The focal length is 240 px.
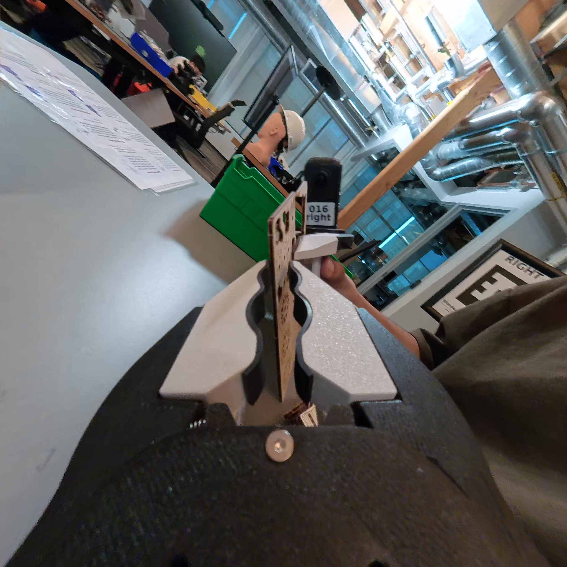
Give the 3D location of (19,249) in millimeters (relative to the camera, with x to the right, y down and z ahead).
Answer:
(-152, -19, 137)

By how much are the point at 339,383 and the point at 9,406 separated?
4.98 inches

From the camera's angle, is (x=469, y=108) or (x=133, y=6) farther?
(x=469, y=108)

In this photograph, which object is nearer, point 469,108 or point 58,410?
point 58,410

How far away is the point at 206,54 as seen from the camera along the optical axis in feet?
14.912

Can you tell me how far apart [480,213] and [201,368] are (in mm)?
4213

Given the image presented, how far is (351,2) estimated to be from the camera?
3.604 metres

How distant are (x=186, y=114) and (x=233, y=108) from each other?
0.593 m

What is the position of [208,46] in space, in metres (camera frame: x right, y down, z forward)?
(-1.426, -4.478, 4.495)

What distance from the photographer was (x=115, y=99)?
0.482m

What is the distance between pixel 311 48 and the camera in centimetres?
420.3

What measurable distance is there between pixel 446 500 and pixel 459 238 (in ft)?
16.778

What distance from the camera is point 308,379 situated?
2.81 inches

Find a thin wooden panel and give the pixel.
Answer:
[283, 294]

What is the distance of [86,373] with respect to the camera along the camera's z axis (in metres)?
0.119

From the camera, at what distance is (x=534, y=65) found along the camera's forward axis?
1834 mm

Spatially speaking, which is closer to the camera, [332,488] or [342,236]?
[332,488]

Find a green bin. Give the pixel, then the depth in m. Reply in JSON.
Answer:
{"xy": [245, 214], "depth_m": 0.377}

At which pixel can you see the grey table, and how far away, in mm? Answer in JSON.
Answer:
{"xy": [76, 276], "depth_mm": 152}

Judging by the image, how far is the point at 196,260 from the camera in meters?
0.275
